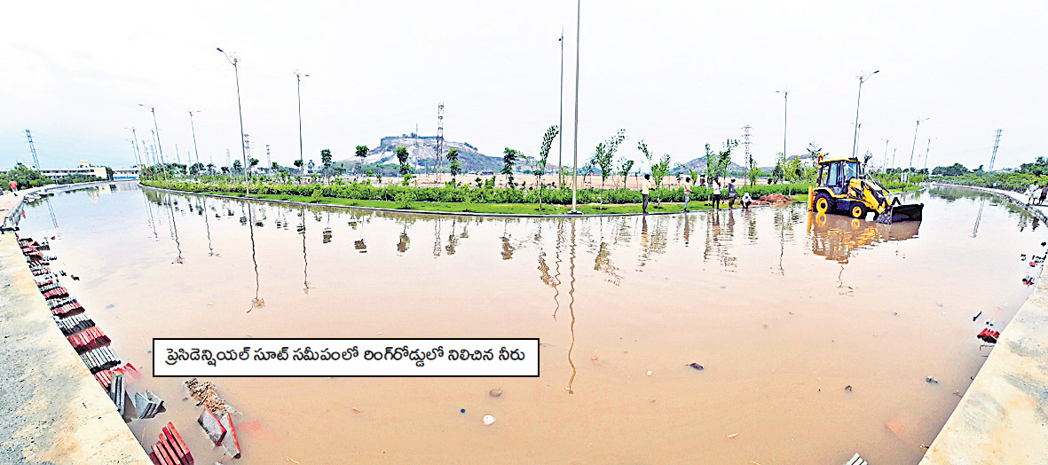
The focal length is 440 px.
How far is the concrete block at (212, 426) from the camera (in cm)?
406.6
